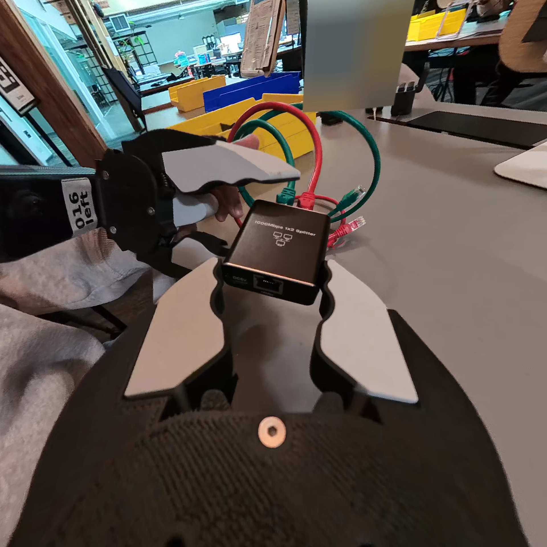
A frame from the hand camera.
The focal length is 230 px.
Which is at a greater distance from the camera, the grey tabletop at pixel x=444, y=266 or the switch at pixel x=278, y=246? Answer in JSON.
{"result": "grey tabletop"}
Which is at a greater distance from the camera, pixel x=19, y=405 or pixel x=89, y=304? Answer in JSON.
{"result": "pixel x=89, y=304"}
Which is at a greater distance from the camera, pixel x=361, y=329 or pixel x=193, y=86? Answer in JSON.
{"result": "pixel x=193, y=86"}
Which is at a greater distance from the camera, pixel x=32, y=10 or pixel x=375, y=481? Answer in JSON.
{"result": "pixel x=32, y=10"}
how far pixel x=89, y=304 from the switch at pixel x=278, y=246
Use cm. Answer in JSON.
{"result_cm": 30.7}
What's the camera's distance to pixel x=37, y=70? Use cm. Answer in JSON.
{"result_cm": 117.2}
